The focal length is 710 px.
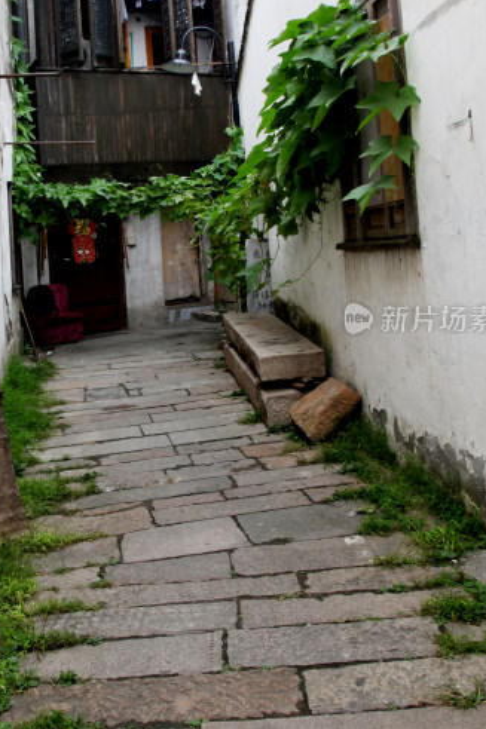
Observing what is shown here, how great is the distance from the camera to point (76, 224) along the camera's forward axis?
12566mm

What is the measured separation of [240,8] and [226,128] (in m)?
2.06

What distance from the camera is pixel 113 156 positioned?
11.6 m

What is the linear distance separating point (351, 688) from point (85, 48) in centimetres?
1120

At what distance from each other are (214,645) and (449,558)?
1.13m

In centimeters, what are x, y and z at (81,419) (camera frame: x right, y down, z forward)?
(-142, 47, 614)

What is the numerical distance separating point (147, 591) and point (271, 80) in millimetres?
3196

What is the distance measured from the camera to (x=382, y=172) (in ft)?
14.0

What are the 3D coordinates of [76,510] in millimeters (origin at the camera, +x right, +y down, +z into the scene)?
(-942, 817, 4005)

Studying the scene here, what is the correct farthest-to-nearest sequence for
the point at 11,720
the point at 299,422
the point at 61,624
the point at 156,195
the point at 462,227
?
the point at 156,195 → the point at 299,422 → the point at 462,227 → the point at 61,624 → the point at 11,720

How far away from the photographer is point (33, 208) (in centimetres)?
1136

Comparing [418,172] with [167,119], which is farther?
[167,119]

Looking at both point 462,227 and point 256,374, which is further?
point 256,374

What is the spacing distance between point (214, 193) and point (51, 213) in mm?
2735

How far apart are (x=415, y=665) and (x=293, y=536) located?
1145 mm

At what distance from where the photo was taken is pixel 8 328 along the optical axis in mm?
8111

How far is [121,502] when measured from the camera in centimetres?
412

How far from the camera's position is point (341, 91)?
13.4 ft

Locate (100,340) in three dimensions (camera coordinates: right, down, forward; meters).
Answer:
(-2.39, -0.41, 11.74)

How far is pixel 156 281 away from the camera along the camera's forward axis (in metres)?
13.7

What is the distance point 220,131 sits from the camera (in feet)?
41.0

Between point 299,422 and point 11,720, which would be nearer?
point 11,720

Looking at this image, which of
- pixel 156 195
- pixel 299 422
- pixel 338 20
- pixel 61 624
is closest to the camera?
pixel 61 624
